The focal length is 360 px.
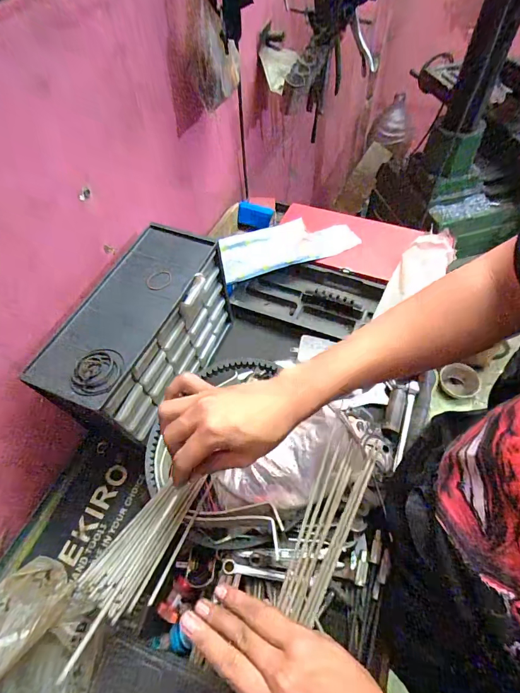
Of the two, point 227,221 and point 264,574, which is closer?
point 264,574

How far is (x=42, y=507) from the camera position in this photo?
0.518 metres

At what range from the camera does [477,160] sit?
3.559 feet

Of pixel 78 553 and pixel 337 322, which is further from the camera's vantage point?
pixel 337 322

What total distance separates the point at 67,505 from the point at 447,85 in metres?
1.710

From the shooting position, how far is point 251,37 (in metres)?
0.744

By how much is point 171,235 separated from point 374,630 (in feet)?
1.920

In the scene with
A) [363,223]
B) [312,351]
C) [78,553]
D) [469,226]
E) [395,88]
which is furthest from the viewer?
[395,88]

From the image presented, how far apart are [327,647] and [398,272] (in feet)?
1.971

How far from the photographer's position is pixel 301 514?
0.457m

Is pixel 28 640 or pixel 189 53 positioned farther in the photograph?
pixel 189 53

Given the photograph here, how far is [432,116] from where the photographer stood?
5.688ft

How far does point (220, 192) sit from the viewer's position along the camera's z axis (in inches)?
32.23

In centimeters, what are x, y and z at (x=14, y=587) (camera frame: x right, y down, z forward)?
(-29.3, 28.8, 42.9)

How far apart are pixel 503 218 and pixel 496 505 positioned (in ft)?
3.834

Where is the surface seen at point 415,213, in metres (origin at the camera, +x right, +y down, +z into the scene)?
(0.526, -0.452, 1.215)

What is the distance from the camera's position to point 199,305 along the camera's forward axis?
0.579m

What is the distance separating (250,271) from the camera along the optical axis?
699 mm

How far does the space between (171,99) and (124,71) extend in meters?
0.098

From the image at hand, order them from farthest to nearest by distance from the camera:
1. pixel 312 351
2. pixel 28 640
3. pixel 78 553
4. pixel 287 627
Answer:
pixel 312 351 → pixel 78 553 → pixel 28 640 → pixel 287 627

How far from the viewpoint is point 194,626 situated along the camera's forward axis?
30.1cm

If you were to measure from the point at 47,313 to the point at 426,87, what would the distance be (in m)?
1.554

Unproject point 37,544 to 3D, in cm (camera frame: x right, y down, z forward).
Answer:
(-31.5, 28.0, 50.9)
